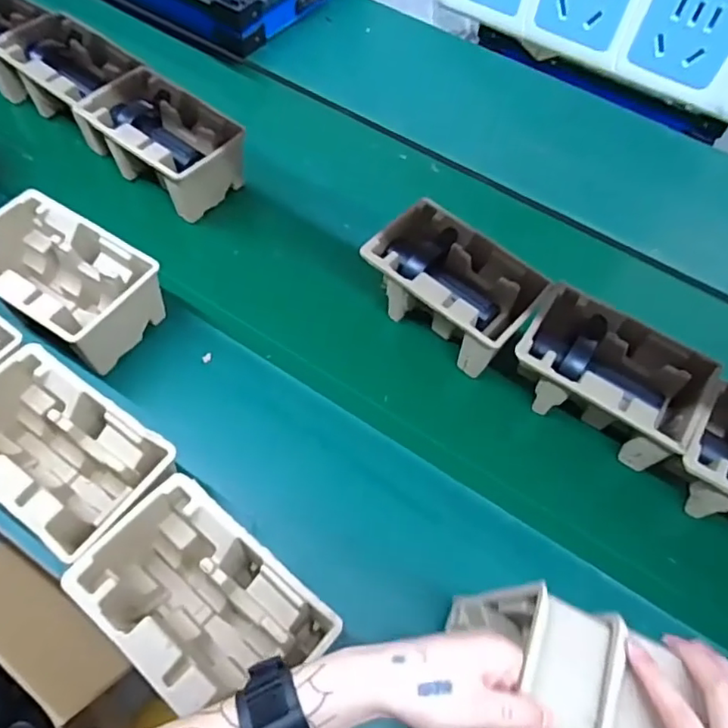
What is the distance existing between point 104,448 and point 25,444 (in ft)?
0.47

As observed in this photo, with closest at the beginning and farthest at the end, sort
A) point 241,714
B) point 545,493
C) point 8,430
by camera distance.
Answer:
point 241,714, point 8,430, point 545,493

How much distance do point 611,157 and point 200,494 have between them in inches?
39.84

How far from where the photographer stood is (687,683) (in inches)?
14.66

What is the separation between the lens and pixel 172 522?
1.986 feet

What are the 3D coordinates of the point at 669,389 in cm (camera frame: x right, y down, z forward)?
(37.6, 3.1, 71.3)

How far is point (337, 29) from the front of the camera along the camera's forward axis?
1.20 metres

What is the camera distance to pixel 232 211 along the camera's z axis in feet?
3.06

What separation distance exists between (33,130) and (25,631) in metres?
0.85

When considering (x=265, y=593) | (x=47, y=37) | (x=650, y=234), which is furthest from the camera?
(x=650, y=234)

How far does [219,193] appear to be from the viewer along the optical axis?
911 mm

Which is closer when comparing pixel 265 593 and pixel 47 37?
pixel 265 593

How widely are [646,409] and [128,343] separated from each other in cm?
64.9

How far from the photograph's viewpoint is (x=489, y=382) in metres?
0.79

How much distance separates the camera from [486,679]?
353 mm

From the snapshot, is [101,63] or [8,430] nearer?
[8,430]

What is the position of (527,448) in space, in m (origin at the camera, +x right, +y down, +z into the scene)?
(0.218, 0.112, 0.769)

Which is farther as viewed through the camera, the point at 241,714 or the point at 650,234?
the point at 650,234

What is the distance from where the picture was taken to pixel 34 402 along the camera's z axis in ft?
2.19

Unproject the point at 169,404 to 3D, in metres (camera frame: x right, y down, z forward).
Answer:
(-0.248, 0.052, 0.737)

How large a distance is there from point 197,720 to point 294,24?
4.063ft

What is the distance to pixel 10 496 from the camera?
0.56m

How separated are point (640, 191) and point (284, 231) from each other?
0.72 m
